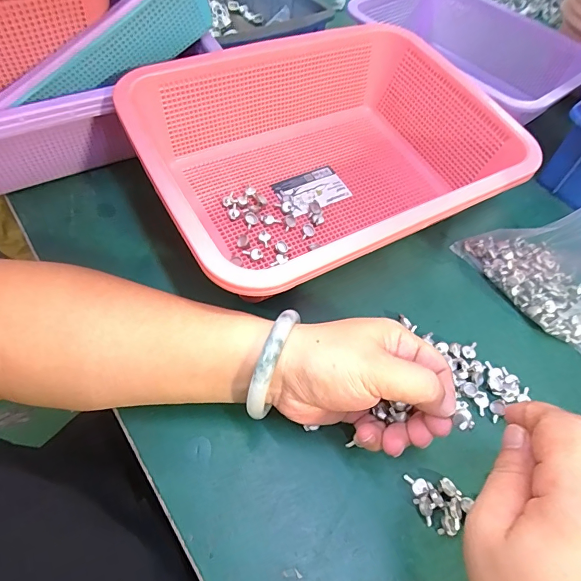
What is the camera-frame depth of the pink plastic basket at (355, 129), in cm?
35.4
